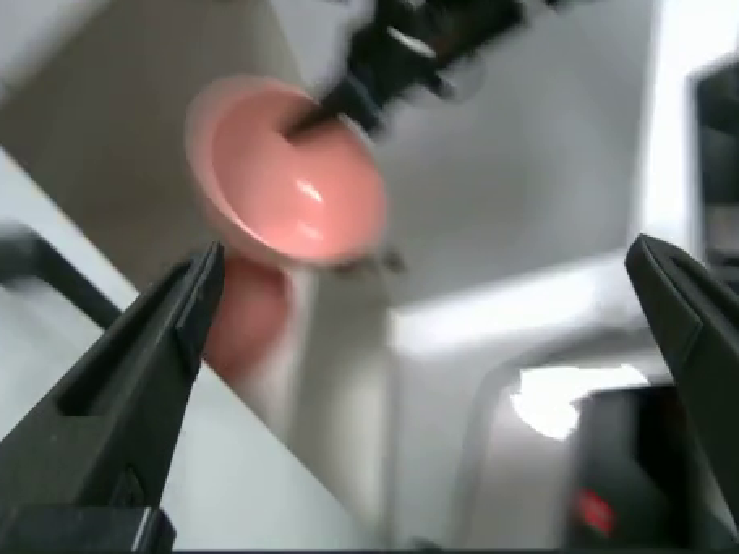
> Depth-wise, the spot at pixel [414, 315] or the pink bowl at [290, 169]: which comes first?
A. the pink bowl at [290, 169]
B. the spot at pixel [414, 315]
A
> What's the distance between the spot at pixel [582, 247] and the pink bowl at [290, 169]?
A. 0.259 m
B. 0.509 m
B
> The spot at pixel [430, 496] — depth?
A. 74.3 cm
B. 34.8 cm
A
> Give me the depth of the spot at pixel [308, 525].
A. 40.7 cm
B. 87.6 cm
A
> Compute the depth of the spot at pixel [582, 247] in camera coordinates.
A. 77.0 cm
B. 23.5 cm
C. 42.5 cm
A
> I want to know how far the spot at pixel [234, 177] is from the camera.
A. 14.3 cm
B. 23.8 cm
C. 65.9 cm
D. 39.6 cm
D
